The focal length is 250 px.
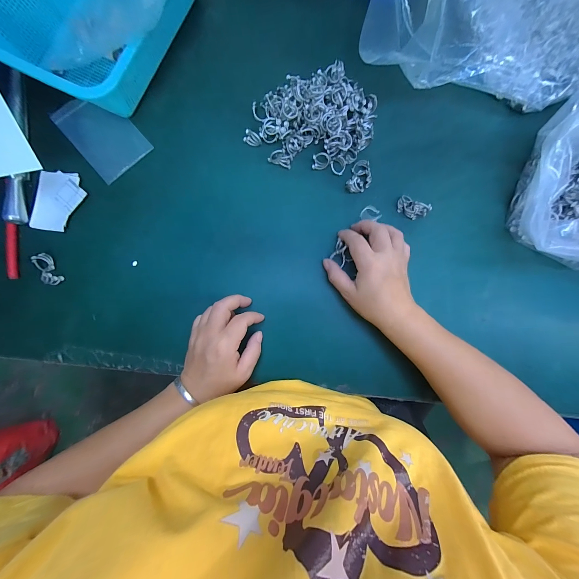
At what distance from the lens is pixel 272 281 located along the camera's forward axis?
342 mm

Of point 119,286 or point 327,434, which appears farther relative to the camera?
point 119,286

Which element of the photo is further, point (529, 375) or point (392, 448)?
point (529, 375)

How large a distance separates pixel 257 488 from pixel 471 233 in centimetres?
39.1

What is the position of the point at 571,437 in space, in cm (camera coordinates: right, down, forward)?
(25.2, 13.2, 22.2)

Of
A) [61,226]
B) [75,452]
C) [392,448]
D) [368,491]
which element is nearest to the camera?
[368,491]

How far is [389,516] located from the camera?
0.526ft

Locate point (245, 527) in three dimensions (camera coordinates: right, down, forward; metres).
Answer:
(-0.024, 0.127, 0.132)

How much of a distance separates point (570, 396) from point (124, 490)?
1.699 ft

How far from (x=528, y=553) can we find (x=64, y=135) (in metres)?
0.609

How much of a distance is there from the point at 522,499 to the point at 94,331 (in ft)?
1.576

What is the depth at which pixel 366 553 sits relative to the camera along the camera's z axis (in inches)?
5.52

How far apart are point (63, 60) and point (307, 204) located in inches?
14.76

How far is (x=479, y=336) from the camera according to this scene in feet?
1.099

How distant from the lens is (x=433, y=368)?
0.895 feet

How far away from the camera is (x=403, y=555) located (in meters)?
0.140

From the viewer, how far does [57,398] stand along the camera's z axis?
1138 mm

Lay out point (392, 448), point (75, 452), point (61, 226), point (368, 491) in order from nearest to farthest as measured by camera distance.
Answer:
point (368, 491) < point (392, 448) < point (75, 452) < point (61, 226)

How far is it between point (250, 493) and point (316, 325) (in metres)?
0.205

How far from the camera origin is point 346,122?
0.332m

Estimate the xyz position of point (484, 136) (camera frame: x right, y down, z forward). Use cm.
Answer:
(28.1, -22.2, 35.9)

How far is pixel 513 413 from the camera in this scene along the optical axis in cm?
23.2
